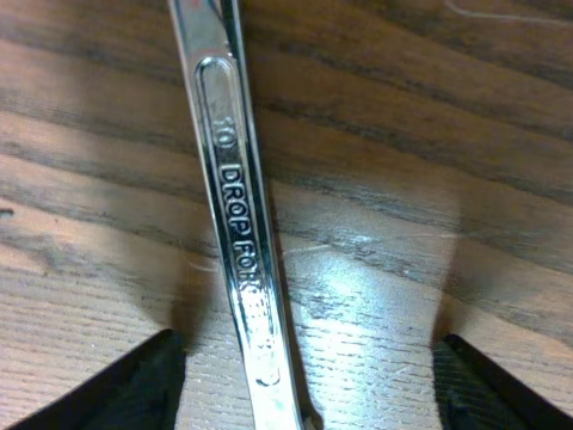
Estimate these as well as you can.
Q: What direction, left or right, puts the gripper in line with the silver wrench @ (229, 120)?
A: Left for the silver wrench @ (229, 120).
